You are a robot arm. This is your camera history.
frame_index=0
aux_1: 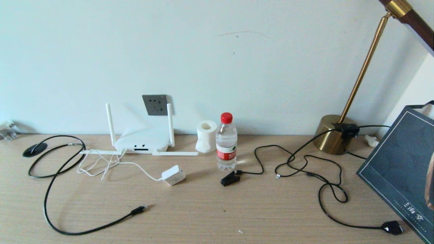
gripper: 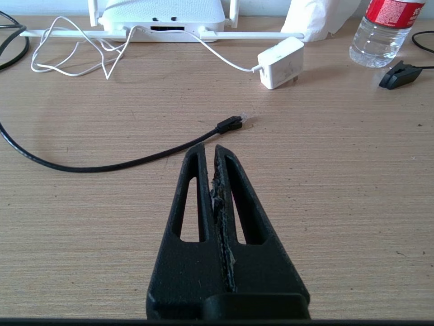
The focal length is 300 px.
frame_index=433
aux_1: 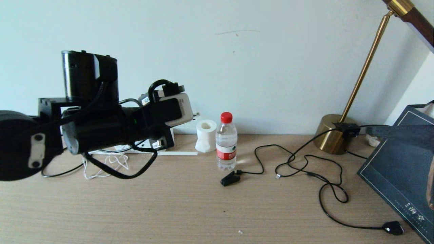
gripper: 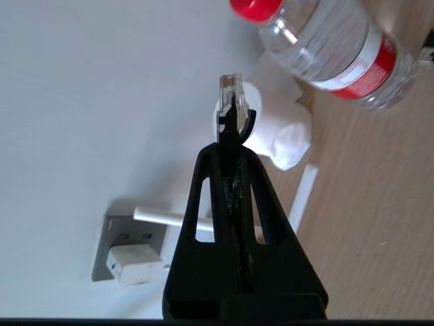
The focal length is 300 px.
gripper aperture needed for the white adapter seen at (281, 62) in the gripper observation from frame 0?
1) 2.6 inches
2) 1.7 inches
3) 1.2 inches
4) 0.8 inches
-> 1
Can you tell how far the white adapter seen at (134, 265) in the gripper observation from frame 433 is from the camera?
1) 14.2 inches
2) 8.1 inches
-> 1
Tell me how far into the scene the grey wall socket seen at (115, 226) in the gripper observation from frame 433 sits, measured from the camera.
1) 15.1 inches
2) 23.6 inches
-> 1
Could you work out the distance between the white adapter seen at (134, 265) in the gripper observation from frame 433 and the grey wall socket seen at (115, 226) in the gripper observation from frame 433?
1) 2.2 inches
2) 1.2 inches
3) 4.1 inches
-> 1
